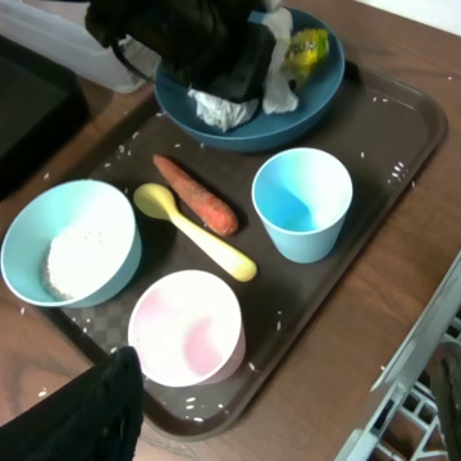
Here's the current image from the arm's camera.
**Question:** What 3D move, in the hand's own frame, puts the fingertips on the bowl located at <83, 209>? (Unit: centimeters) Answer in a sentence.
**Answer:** In the end effector's own frame, reaching the bowl located at <83, 209> takes a move of 19.1 cm to the left, 7.8 cm down and 29.8 cm forward.

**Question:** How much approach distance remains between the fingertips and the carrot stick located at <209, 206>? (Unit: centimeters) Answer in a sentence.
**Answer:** The carrot stick located at <209, 206> lies ahead of the gripper tips, along the gripper axis, by 28.5 cm.

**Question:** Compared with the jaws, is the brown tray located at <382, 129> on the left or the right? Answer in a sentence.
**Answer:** To line up with the brown tray located at <382, 129>, the gripper must shift right.

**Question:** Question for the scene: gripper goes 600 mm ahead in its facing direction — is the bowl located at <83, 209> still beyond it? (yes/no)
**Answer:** No.

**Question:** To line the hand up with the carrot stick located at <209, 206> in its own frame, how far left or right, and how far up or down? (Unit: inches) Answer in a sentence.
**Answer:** To center the carrot stick located at <209, 206> on the tool axis, the gripper moves 2.6 in to the left and 2.7 in down.

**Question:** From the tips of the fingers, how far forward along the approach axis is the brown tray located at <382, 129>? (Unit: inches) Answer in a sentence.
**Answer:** The remaining forward travel before the fingers are even with the brown tray located at <382, 129> is 14.6 in.

